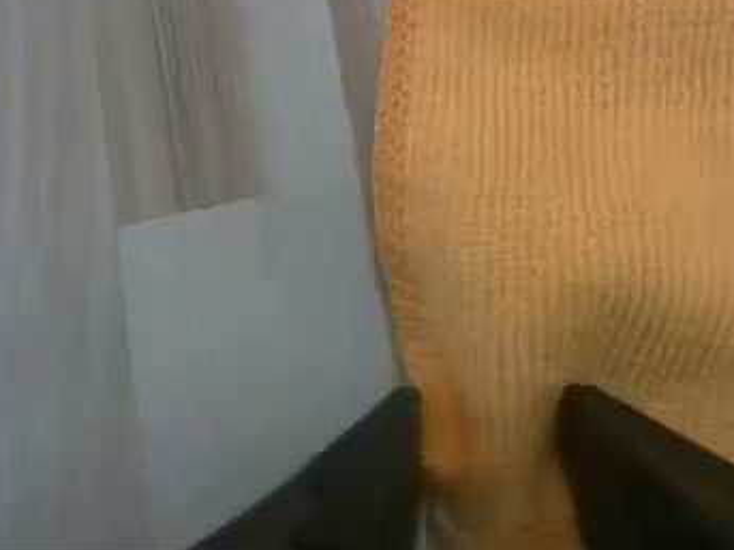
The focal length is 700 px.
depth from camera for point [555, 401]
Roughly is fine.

9 cm.

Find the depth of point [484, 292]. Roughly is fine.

9 cm.

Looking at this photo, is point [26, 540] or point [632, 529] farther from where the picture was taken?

Point [26, 540].

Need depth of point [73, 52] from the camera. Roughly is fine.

11 cm.

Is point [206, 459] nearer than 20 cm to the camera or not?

Yes.

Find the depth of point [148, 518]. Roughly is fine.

10 cm.

